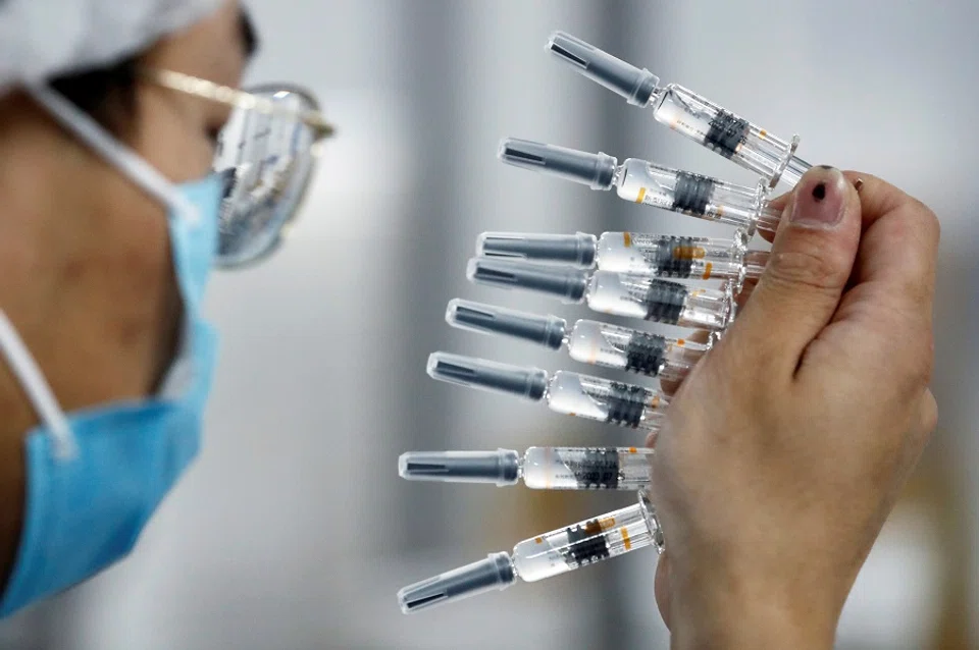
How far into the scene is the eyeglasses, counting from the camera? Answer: Roughly 40.3cm
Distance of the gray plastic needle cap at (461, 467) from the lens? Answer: Roughly 39.7cm
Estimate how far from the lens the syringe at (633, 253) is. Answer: Roughly 39.4cm
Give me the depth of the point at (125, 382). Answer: Roughly 33.6cm
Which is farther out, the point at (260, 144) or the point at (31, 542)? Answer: The point at (260, 144)
